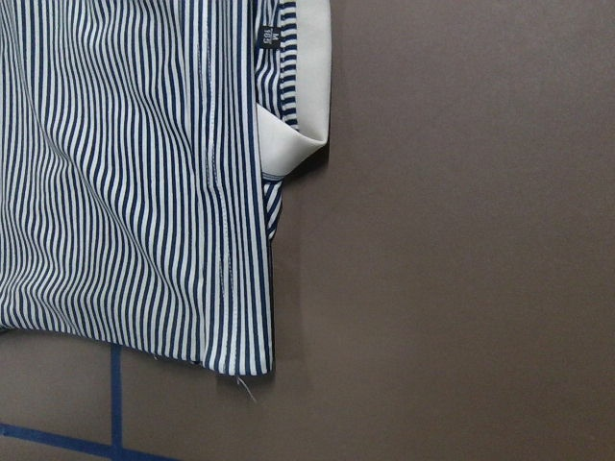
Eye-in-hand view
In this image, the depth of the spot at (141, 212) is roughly 31.3 centimetres.
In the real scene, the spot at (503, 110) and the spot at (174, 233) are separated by 21.9 centimetres, point to point.
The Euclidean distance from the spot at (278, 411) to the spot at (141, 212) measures 16.4 centimetres.
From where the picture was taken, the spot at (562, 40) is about 23.0 centimetres away.
